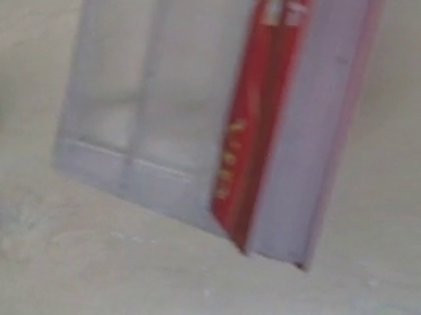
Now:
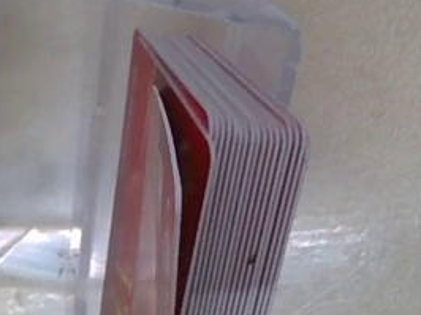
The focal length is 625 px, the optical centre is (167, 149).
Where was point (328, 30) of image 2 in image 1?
[404, 7]
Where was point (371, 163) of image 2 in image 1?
out of view
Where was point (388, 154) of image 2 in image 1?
out of view
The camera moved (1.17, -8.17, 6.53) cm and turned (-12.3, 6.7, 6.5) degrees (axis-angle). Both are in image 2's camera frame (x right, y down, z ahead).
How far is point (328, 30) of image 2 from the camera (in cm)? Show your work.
Same point in image 1: (404, 7)
Lens distortion: small
Corrected for the turn = (404, 7) rotated by (12.3, -6.7, -6.5) degrees = (313, -159)
Parallax in y = -159 - 30 = -189 px
Pixels from centre = -159 - 149 = -308 px
Depth = (focal length · move down - pixels from centre · move ahead) / parallax = (625 · (-8.17) - (-308) · 6.53) / (-189) = (-5106.25 - (-2011.24)) / (-189) = -3095.01 / (-189) = 16.4 cm
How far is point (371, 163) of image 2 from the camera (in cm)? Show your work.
Same point in image 1: out of view, so can't triangulate
Estimated depth ≈ 17.3 cm
